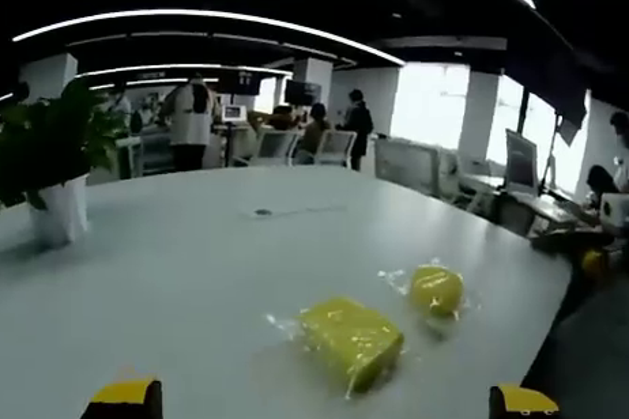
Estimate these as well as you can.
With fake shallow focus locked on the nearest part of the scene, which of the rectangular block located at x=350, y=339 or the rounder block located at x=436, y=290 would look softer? the rounder block
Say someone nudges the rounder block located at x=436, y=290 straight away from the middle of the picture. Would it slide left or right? right
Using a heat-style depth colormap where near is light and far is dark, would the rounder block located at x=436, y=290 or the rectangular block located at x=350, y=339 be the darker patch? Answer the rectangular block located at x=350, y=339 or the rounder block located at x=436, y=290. the rounder block
